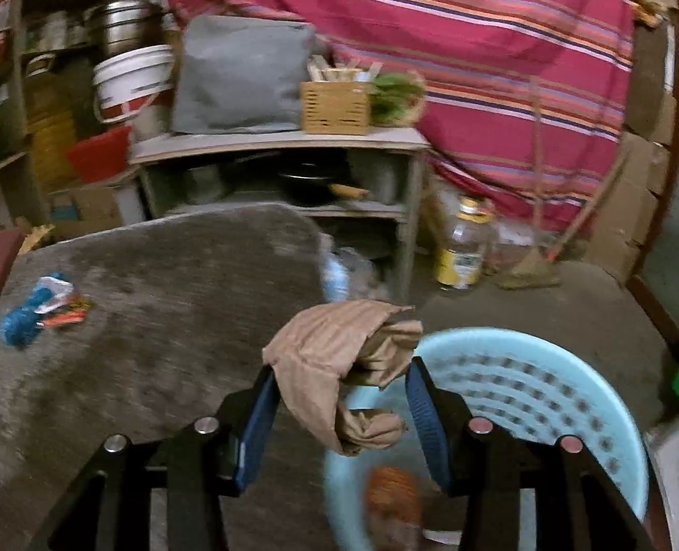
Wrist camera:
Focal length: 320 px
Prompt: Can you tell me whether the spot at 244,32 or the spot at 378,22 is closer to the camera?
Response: In the comparison between the spot at 244,32 and the spot at 378,22, the closer to the camera is the spot at 244,32.

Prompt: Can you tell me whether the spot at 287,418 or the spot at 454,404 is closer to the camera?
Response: In the comparison between the spot at 287,418 and the spot at 454,404, the closer to the camera is the spot at 454,404.

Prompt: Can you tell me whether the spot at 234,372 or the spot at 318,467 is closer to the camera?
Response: In the comparison between the spot at 234,372 and the spot at 318,467, the closer to the camera is the spot at 318,467.

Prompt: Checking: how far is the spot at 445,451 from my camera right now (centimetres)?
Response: From where the picture was taken, the spot at 445,451 is about 6.8 cm away.

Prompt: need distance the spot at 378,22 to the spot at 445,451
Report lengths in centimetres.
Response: Taking depth into account, the spot at 378,22 and the spot at 445,451 are 112.0 cm apart.

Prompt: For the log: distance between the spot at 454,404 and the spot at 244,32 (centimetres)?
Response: The distance from the spot at 454,404 to the spot at 244,32 is 89.8 cm.

